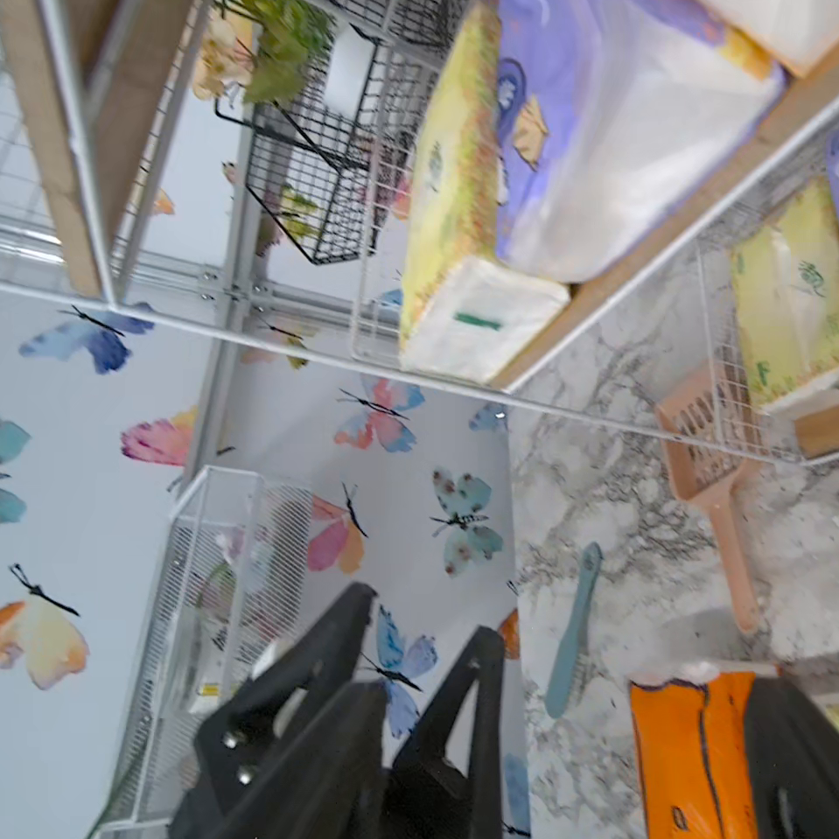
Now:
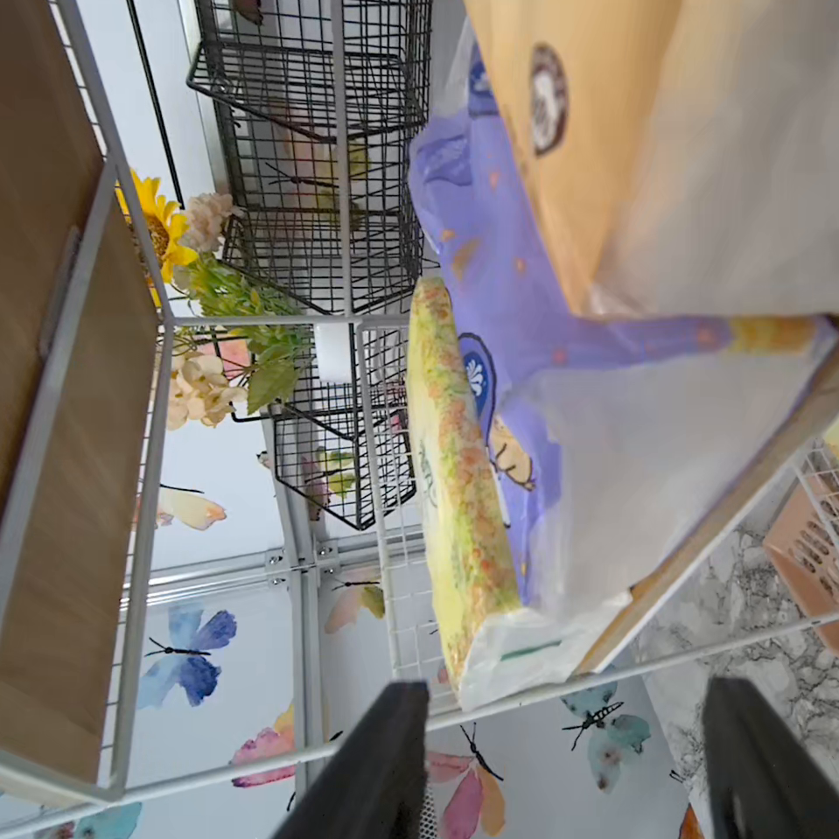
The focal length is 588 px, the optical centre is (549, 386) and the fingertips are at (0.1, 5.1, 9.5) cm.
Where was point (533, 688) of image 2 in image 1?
[457, 379]
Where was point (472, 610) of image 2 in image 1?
[454, 254]
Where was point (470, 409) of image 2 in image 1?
[493, 118]
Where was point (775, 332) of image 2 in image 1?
[750, 56]
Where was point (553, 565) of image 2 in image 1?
[536, 215]
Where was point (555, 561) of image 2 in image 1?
[542, 207]
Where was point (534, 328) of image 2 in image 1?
out of view
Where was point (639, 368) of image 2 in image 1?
[665, 28]
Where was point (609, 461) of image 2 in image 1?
[613, 111]
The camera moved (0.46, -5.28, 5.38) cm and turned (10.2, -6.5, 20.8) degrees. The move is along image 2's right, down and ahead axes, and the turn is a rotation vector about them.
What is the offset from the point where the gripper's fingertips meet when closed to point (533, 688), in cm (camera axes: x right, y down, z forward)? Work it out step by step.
In image 1: (457, 379)
Lens distortion: small, but non-square pixels can throw off triangulation
Depth by eye: about 22.1 cm
Right of the camera: about -0.6 cm
Down from the camera: about 10.6 cm
Offset = (right, down, depth) - fingertips = (-0.6, 10.6, 22.1) - (0.1, 5.1, 9.5) = (-0.7, 5.5, 12.6) cm
Would the fingertips close on that exact spot? no
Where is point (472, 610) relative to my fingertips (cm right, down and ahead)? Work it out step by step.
In image 1: (454, 254)
Lens distortion: small, but non-square pixels can throw off triangulation
Depth by eye: about 15.9 cm
Right of the camera: about -2.1 cm
Down from the camera: about 5.7 cm
Offset = (right, down, depth) - fingertips = (-2.1, 5.7, 15.9) - (0.1, 5.1, 9.5) = (-2.2, 0.6, 6.4) cm
Would the fingertips close on that exact spot? no
